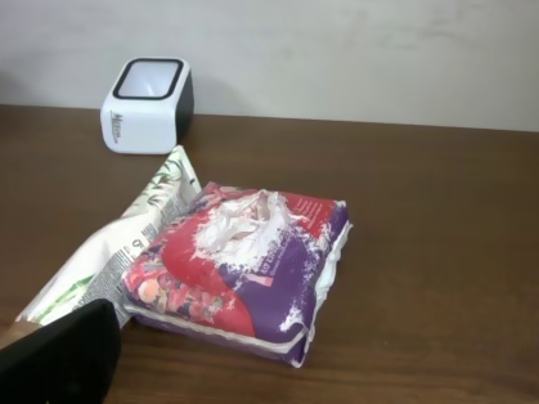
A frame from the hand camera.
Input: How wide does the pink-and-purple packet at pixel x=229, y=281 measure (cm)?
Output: I'd estimate 12.5 cm.
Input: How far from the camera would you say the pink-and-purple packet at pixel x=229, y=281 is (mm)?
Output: Estimated at 260 mm.
